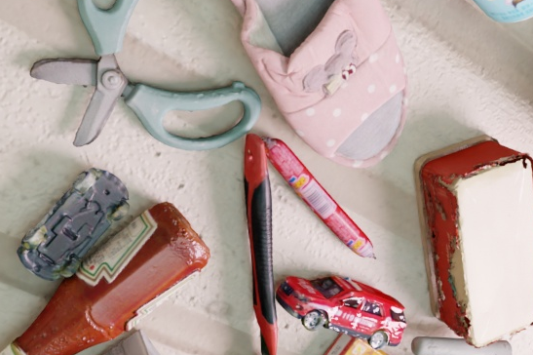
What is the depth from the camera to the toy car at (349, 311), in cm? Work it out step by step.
Edge pixels: (276, 289), (406, 325)
Physical size parallel to the image plane ~ 11.4 cm
Size in pixels = sqrt((406 - 276)**2 + (325 - 289)**2) = 135 px
Focal length ~ 890 px
Distance = focal length * physical size / size in pixels = 890 * 11.4 / 135 = 75.2 cm
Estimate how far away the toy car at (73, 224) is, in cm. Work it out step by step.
Edge pixels: (118, 177), (32, 272)
Physical size parallel to the image plane ~ 9.2 cm
Size in pixels = sqrt((118 - 32)**2 + (272 - 177)**2) = 128 px
Distance = focal length * physical size / size in pixels = 890 * 9.2 / 128 = 64.0 cm
